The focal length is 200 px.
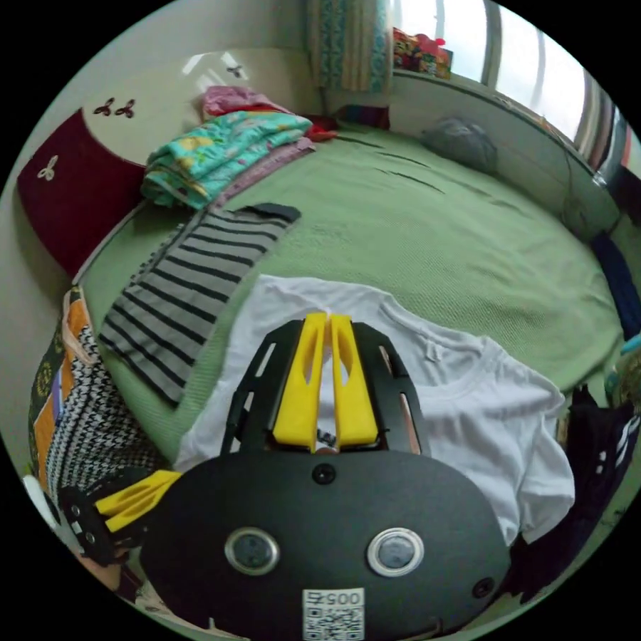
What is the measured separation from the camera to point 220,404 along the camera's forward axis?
0.23 meters

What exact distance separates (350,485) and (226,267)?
1.135 ft

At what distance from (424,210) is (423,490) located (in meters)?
0.54

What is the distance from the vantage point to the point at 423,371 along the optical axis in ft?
0.79

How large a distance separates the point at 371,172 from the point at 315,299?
529mm

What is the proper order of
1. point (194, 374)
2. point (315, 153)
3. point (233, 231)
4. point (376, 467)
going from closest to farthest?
point (376, 467)
point (194, 374)
point (233, 231)
point (315, 153)

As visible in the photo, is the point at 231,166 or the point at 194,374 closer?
the point at 194,374

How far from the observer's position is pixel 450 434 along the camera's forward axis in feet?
0.64

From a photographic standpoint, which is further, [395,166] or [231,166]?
[395,166]

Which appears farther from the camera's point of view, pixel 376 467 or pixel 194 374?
pixel 194 374

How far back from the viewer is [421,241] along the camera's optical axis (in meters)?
0.35

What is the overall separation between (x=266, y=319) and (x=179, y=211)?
51.5cm

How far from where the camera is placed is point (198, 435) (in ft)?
0.71

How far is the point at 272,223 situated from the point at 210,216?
0.17 meters

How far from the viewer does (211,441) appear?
0.22 metres

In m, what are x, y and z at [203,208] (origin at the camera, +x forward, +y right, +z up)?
(0.423, -0.306, 0.288)

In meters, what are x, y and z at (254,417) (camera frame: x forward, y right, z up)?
(0.064, -0.024, -0.034)

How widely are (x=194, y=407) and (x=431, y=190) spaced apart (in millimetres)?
770

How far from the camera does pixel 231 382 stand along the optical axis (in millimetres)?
245

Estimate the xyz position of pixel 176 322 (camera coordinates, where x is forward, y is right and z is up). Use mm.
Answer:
(285, -240, -3)

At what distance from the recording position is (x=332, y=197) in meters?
0.44

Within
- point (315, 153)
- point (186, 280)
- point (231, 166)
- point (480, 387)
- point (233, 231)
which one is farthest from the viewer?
point (315, 153)

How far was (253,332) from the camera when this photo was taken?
26.6 centimetres
